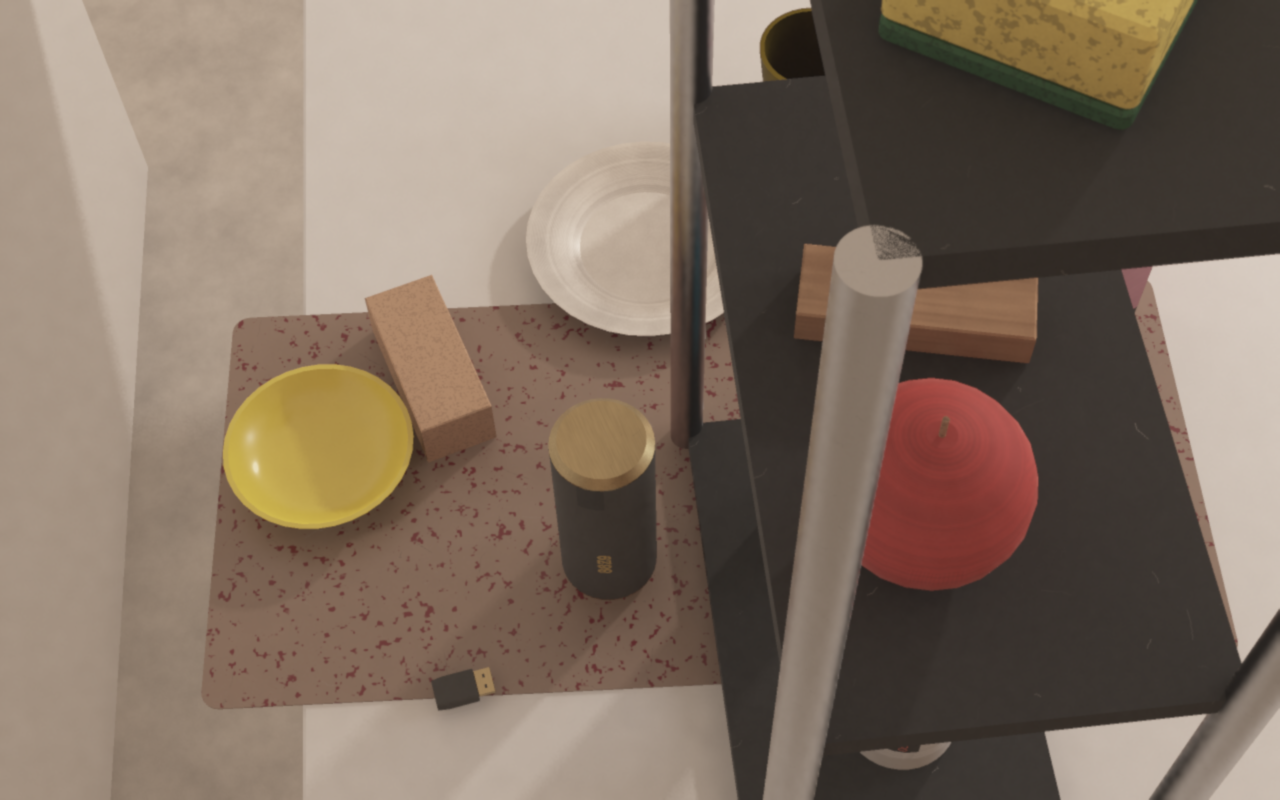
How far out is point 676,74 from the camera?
0.766 metres

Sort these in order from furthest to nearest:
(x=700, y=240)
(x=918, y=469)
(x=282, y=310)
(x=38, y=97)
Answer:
(x=282, y=310) > (x=38, y=97) > (x=700, y=240) > (x=918, y=469)

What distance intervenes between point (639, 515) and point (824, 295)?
24.3 cm

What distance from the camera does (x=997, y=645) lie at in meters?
0.644

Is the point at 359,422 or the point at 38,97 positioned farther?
the point at 38,97

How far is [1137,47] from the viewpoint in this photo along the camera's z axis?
0.374 m

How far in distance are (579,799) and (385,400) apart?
0.260 m

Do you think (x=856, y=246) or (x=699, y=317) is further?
(x=699, y=317)

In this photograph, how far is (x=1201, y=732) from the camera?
0.661m

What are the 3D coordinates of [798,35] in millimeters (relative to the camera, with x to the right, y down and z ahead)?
(99, -227, 1110)

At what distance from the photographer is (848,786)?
91.5cm

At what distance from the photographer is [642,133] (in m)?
1.161

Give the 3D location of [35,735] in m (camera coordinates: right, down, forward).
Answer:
(-0.468, 0.260, 1.383)

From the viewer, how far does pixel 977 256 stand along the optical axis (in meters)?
0.382

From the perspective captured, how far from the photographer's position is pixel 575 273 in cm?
109.1

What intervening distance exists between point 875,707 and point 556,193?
55.8 cm

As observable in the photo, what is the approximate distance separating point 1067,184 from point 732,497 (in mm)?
625
